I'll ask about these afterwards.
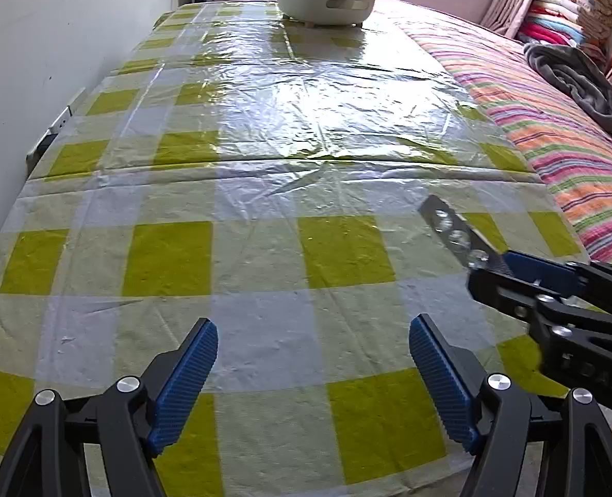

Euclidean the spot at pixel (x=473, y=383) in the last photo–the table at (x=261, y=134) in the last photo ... 0.257 m
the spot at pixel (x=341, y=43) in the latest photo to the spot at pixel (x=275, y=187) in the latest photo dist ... 0.406 m
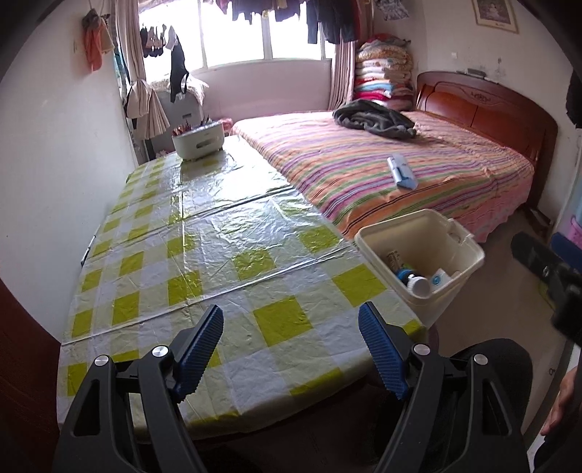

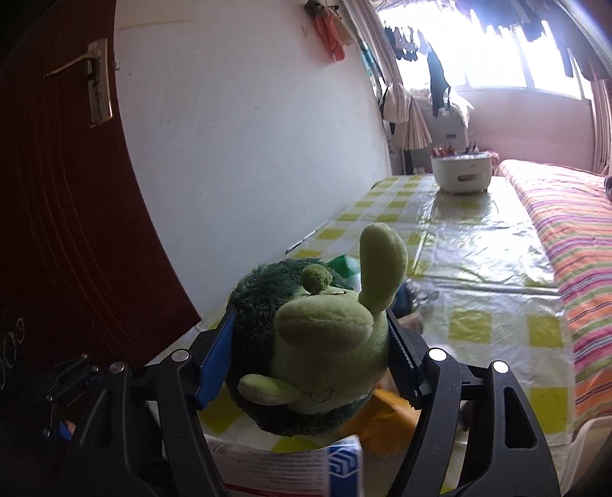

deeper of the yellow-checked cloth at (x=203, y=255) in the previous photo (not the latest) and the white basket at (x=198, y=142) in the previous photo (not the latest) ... the white basket
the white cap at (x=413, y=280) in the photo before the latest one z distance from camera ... 0.268 m
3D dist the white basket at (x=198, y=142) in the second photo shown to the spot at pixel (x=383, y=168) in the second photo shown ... 0.661 m
